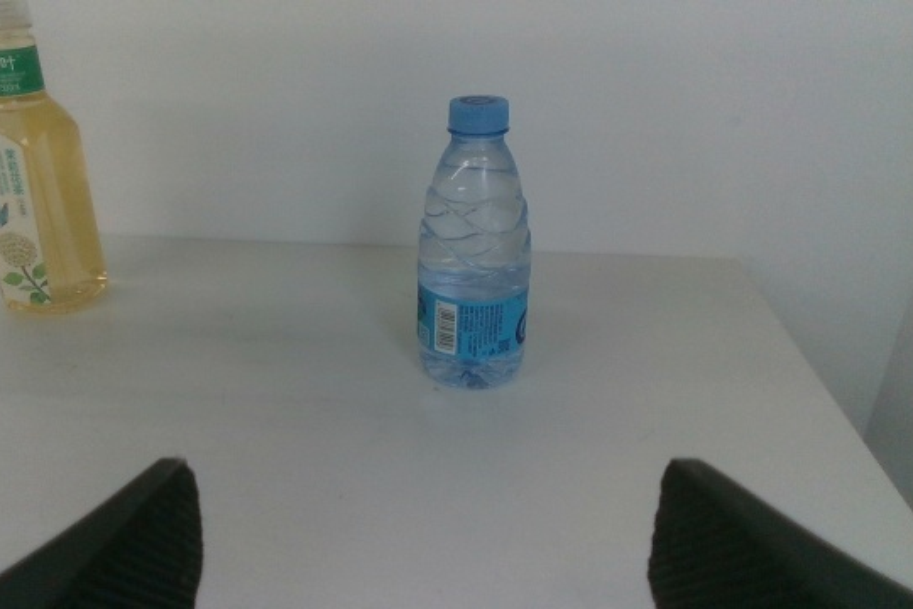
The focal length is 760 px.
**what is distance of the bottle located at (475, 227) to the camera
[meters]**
About 0.41 m

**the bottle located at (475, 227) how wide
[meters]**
About 0.06 m

